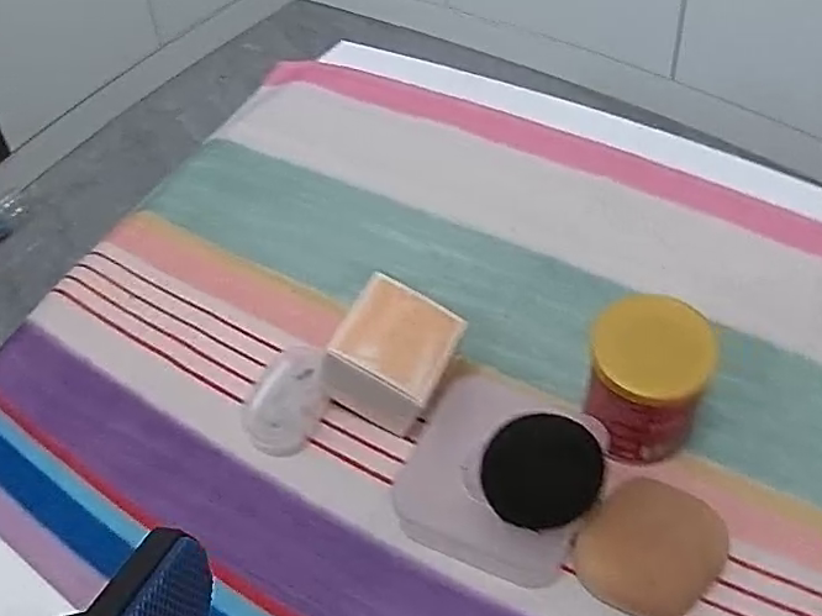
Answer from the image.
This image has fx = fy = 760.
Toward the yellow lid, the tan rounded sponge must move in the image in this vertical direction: up.
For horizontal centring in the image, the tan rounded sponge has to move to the left.
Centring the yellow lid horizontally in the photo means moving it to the left.
